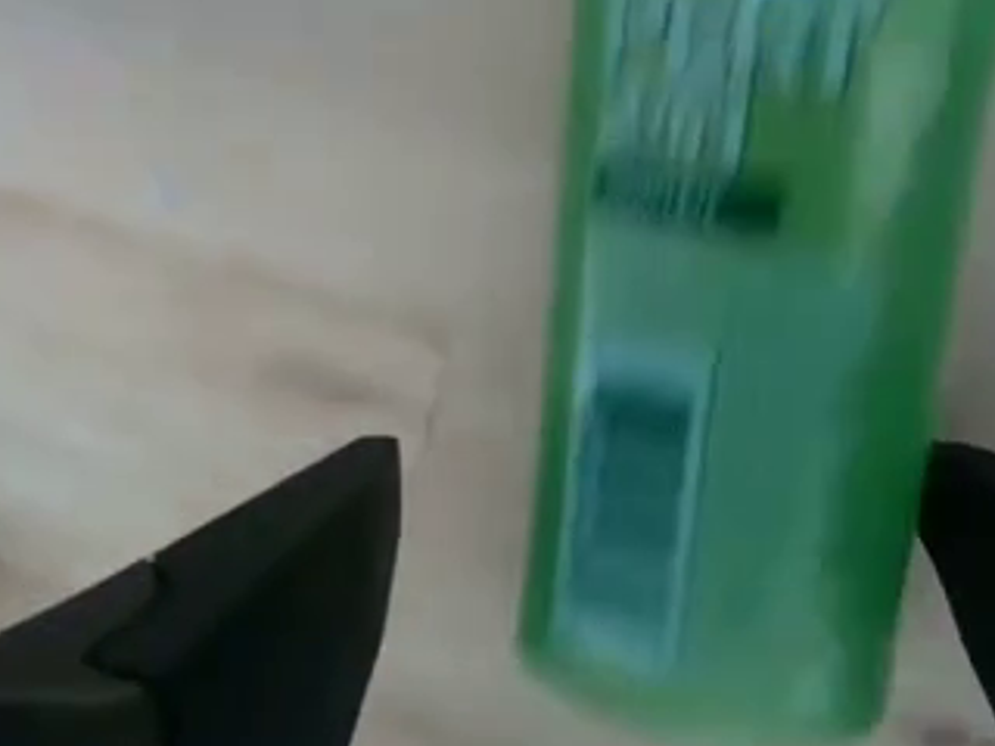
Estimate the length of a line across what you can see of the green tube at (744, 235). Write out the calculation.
Physical size ≈ 3.4 cm
Edges: (558, 219), (960, 254)
Size in the image = √((960 − 558)² + (254 − 219)²) = 404 px
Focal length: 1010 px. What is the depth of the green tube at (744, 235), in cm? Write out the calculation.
Distance = focal length × physical size / size in the image = 1010 × 3.4 / 404 = 8.5 cm
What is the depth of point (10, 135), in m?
0.12
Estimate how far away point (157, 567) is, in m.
0.07
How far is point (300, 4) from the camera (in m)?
0.11
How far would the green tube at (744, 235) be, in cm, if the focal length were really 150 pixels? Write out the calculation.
Distance = focal length × physical size / size in the image = 150 × 3.4 / 404 = 1.3 cm
